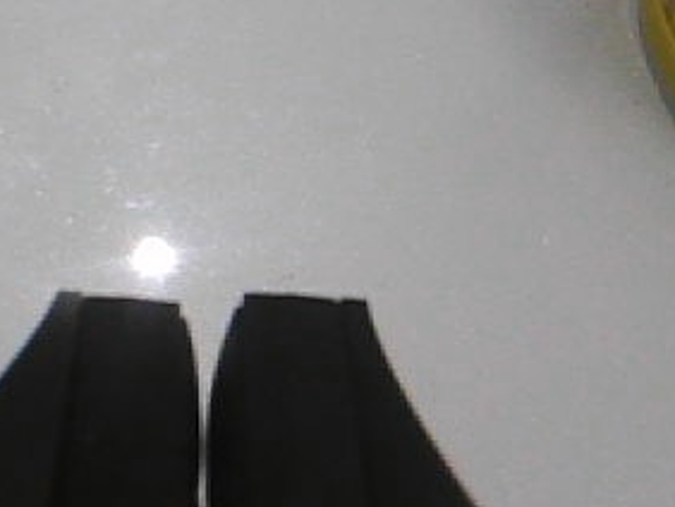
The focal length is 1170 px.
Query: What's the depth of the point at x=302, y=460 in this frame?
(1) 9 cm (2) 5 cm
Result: 1
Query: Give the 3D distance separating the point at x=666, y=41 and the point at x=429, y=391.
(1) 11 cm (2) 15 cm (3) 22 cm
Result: 2
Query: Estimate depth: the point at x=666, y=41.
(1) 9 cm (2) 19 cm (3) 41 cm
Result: 3
